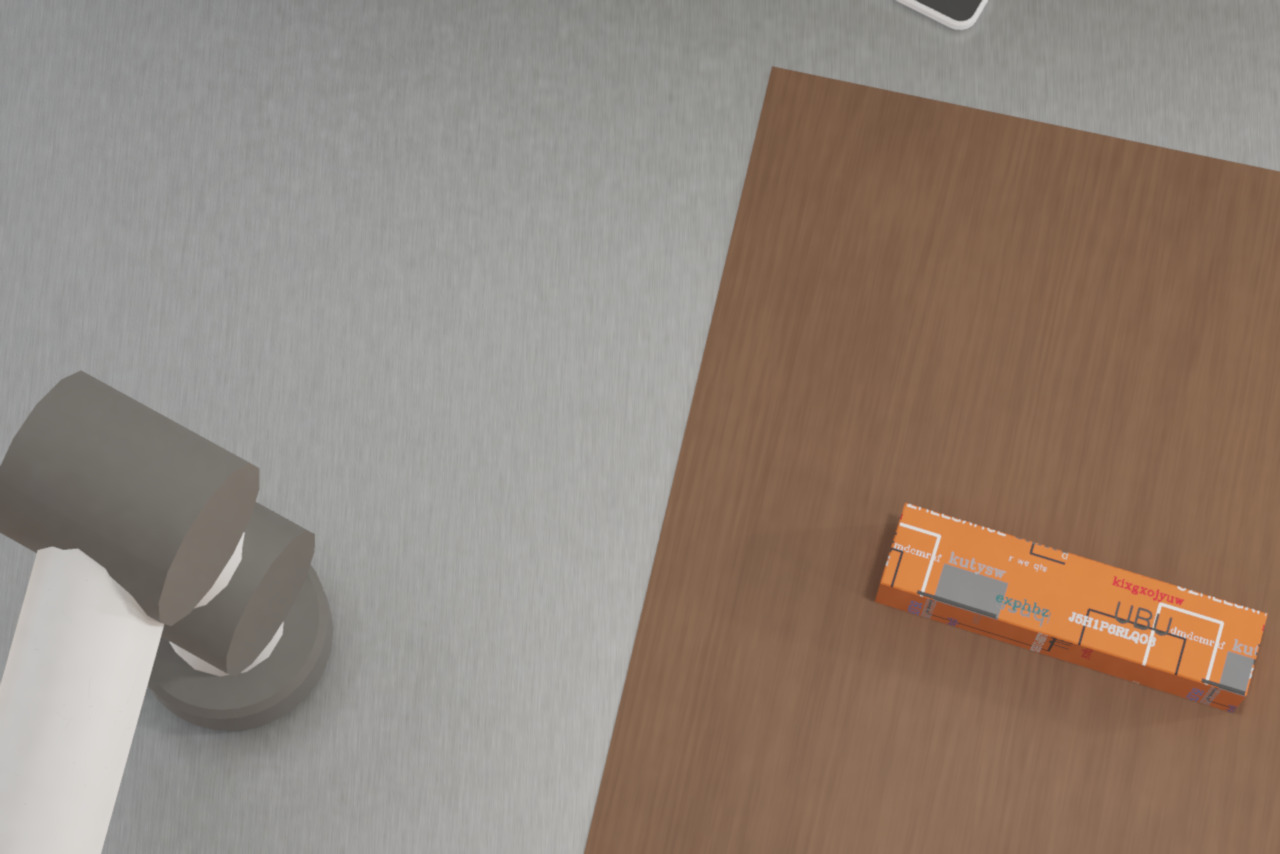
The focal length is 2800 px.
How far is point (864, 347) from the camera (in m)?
1.55
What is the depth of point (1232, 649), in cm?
145.8
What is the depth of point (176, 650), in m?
1.45
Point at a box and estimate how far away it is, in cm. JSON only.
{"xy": [1072, 608], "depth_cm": 146.6}
